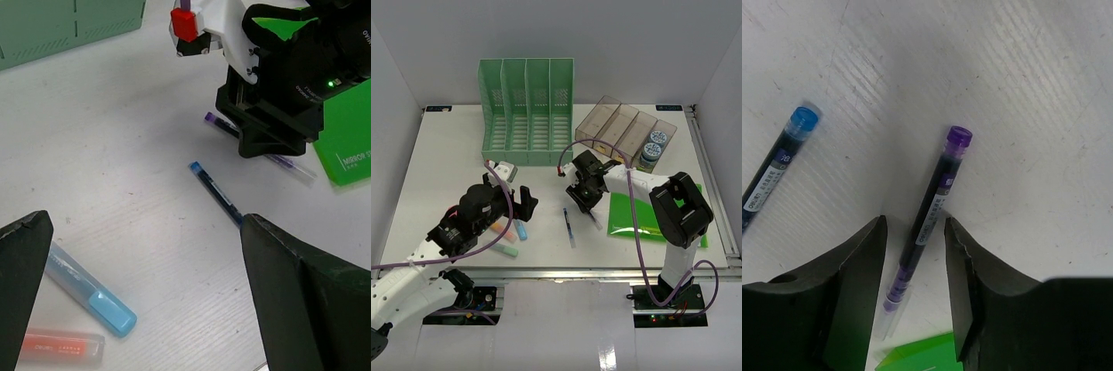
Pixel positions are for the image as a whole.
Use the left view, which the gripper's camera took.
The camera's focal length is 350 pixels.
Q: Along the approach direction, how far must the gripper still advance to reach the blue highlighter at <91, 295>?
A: 3cm
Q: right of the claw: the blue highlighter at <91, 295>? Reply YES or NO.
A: NO
